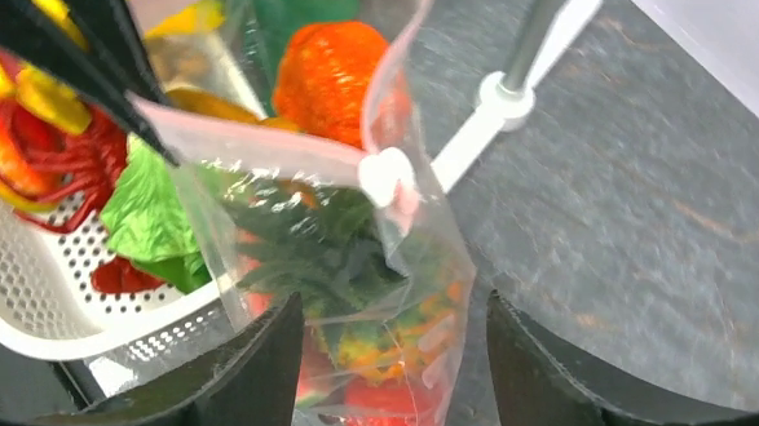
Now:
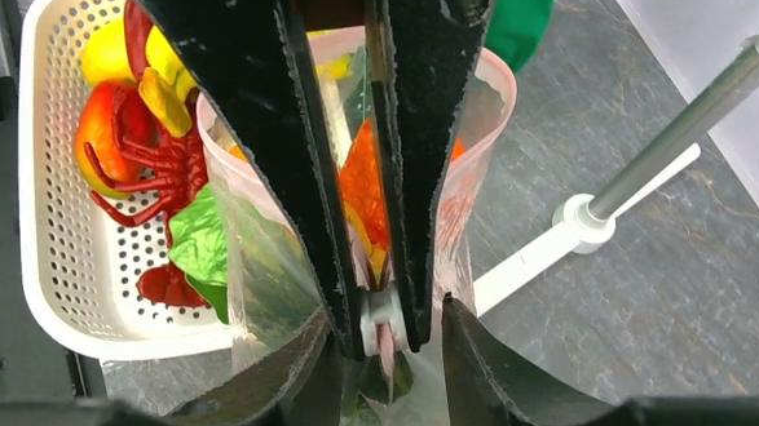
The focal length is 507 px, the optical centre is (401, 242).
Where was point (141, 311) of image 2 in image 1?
[108, 309]
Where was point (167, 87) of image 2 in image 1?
[48, 87]
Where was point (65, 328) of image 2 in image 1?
[38, 342]
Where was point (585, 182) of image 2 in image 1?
[497, 61]
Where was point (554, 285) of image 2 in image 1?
[491, 168]
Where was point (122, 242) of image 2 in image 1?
[67, 251]
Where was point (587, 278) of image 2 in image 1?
[521, 152]
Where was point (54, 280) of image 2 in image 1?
[9, 304]
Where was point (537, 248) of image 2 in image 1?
[464, 137]
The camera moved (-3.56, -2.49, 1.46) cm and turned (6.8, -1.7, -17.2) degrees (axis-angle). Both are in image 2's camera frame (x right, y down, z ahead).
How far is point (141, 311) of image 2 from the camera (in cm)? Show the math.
Same point in image 1: (108, 309)
Lens distortion: small
Corrected for the turn = (108, 309) rotated by (-6.8, 1.7, 17.2) degrees = (109, 281)
Disparity in x = 109 − 141 = -32 px
Pixels from centre = 109 − 401 = -292 px
Depth = (focal length × move right − pixels from centre × move ahead) ÷ disparity = (507 × (-3.56) − (-292) × 1.46) ÷ (-32) = (-1804.92 − (-426.32)) ÷ (-32) = -1378.6 ÷ (-32) = 43.1 cm
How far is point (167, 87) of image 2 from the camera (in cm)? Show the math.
Same point in image 1: (48, 87)
Lens distortion: small
Corrected for the turn = (48, 87) rotated by (-6.8, 1.7, 17.2) degrees = (132, 63)
Disparity in x = 132 − 167 = -35 px
Pixels from centre = 132 − 401 = -269 px
Depth = (focal length × move right − pixels from centre × move ahead) ÷ disparity = (507 × (-3.56) − (-269) × 1.46) ÷ (-35) = (-1804.92 − (-392.74)) ÷ (-35) = -1412.18 ÷ (-35) = 40.3 cm
